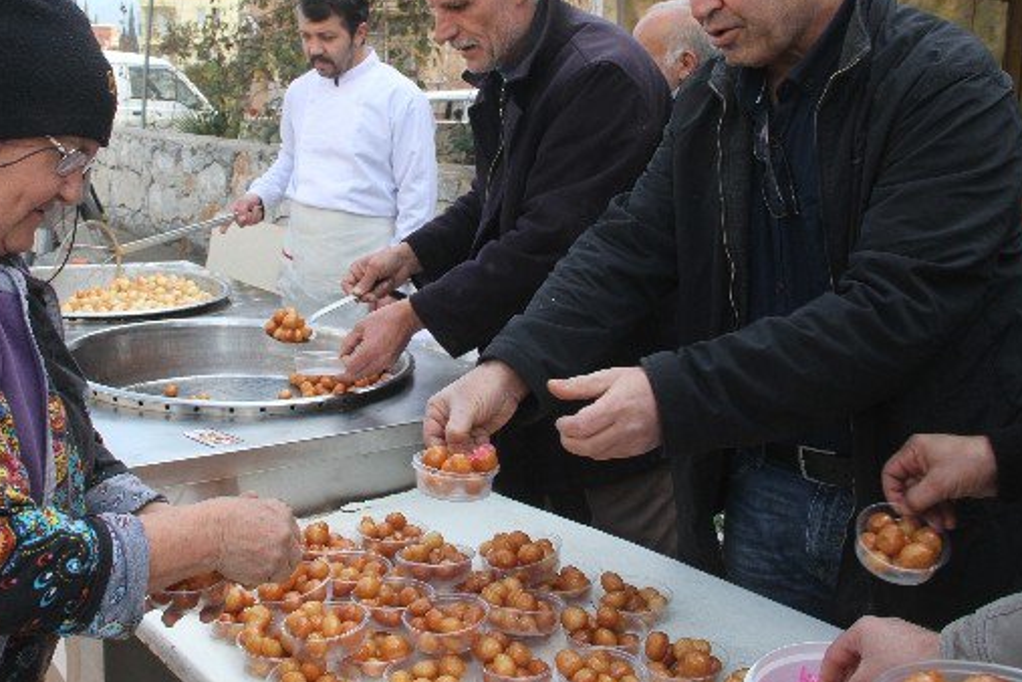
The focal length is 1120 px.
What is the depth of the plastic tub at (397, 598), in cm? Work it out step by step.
Edge pixels: (352, 594), (432, 594)
Real size ≈ 13.2 cm
Size in the image = 432 - 352 = 80 px
Distance from the camera = focal length × real size / size in the image = 1120 × 13.2 / 80 = 184.8 cm
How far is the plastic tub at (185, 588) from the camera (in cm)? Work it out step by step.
Edge pixels: (152, 603), (227, 581)
Real size ≈ 11.5 cm
Size in the image = √((227 - 152)² + (603 - 581)²) = 78 px
Distance from the camera = focal length × real size / size in the image = 1120 × 11.5 / 78 = 165.1 cm
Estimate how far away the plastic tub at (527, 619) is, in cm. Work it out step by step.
Edge pixels: (486, 617), (558, 616)
Real size ≈ 11.6 cm
Size in the image = √((558 - 486)² + (617 - 616)²) = 72 px
Distance from the camera = focal length × real size / size in the image = 1120 × 11.6 / 72 = 180.4 cm
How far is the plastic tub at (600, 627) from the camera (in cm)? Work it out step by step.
Edge pixels: (560, 623), (639, 633)
Real size ≈ 13.0 cm
Size in the image = √((639 - 560)² + (633 - 623)²) = 80 px
Distance from the camera = focal length × real size / size in the image = 1120 × 13.0 / 80 = 182.0 cm
